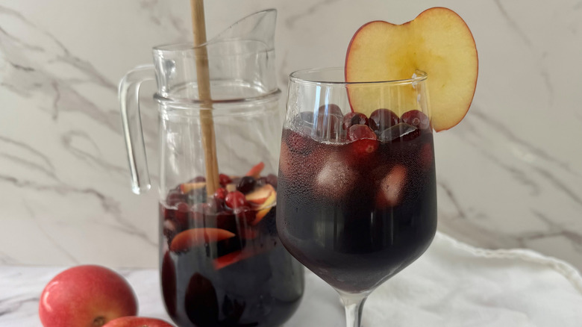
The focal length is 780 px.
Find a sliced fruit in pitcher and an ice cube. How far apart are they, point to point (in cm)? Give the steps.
Sliced fruit in pitcher: pixel (198, 238), depth ≈ 47.5 cm
Ice cube: pixel (335, 178), depth ≈ 39.1 cm
Gap across the image ≈ 8.8 cm
Depth gap = 47.5 - 39.1 = 8.4 cm
Distance = √(gap across the image² + depth gap²) = √(8.8² + 8.4²) = 12.2 cm
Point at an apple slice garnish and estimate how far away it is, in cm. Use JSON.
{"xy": [411, 55], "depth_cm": 41.7}
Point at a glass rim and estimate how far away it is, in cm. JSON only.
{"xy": [318, 70], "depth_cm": 44.5}
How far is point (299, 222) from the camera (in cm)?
41.2
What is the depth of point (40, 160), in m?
0.593
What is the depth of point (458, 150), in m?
0.566
